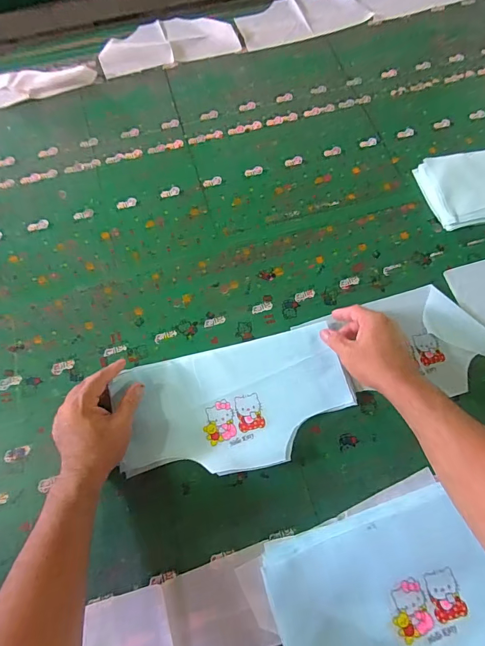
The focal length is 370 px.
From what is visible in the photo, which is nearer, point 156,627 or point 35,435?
point 156,627

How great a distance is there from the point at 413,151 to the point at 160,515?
2.425 ft

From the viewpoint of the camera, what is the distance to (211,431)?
50.3 cm

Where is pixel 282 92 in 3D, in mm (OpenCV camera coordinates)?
(79, -458, 736)

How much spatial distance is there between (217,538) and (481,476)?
31.5 cm

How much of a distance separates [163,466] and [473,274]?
55.3 cm

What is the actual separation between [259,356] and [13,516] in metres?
0.385

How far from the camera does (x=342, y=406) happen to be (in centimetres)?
51.4

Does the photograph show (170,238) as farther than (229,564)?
Yes

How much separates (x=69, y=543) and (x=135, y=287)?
0.352 metres

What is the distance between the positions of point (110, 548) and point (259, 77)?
2.802 ft

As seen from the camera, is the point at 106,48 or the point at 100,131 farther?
the point at 106,48

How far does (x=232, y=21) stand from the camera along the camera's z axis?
793 millimetres

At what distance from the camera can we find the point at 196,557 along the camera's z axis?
1.534ft

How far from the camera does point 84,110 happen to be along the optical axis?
0.716 metres

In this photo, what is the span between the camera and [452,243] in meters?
0.615

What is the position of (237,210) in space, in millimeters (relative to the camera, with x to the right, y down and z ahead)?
(-8, -194, 638)

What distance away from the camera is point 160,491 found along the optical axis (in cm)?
48.7

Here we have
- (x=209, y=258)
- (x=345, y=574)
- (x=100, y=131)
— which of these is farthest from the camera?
(x=100, y=131)

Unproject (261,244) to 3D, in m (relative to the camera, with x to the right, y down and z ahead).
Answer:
(0.032, -0.131, 0.617)

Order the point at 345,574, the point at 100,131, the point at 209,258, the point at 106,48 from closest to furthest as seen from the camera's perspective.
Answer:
the point at 345,574 < the point at 209,258 < the point at 100,131 < the point at 106,48

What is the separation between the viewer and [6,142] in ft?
2.250

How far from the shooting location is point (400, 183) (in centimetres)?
65.8
